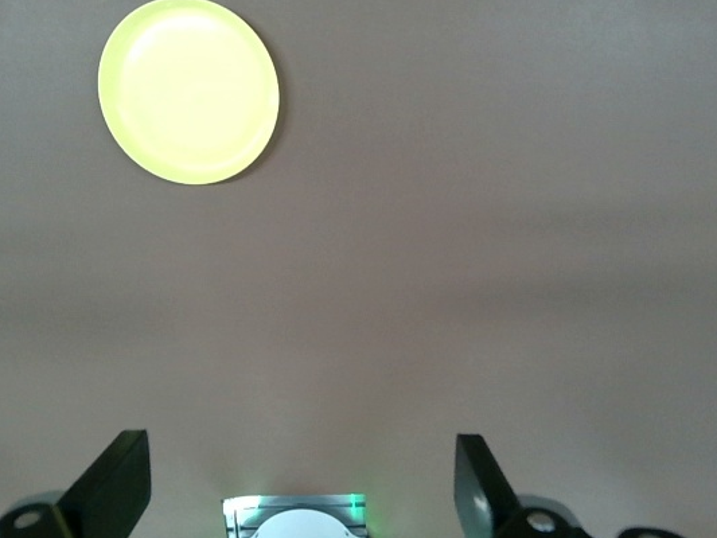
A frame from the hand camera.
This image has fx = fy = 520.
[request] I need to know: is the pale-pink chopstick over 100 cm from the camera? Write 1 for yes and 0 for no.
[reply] Not in the image
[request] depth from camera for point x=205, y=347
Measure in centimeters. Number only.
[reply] 64.1
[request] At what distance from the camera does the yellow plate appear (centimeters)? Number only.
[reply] 53.8
